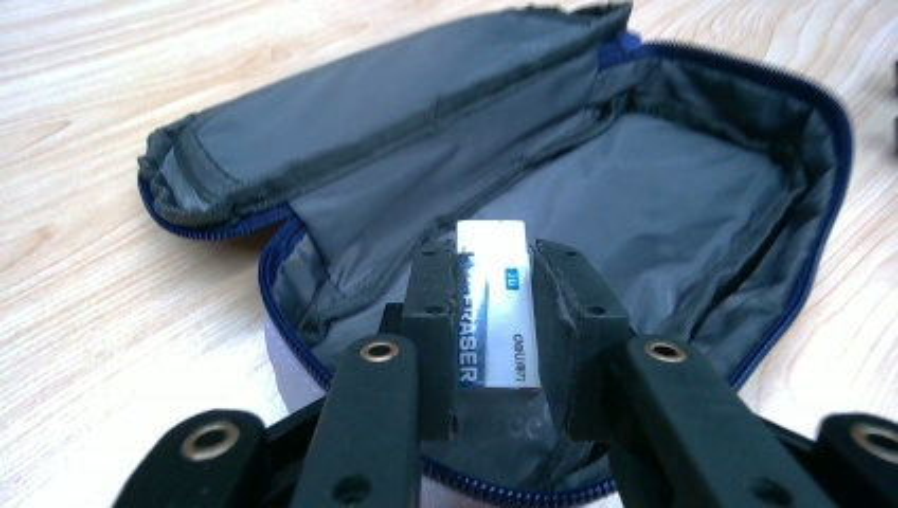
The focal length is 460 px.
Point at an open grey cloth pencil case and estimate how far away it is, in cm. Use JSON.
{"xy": [657, 202], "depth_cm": 19.2}
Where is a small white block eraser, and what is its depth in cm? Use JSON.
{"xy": [494, 307], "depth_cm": 10.0}
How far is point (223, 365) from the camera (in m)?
0.151
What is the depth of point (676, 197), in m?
0.192
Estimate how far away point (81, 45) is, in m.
0.246
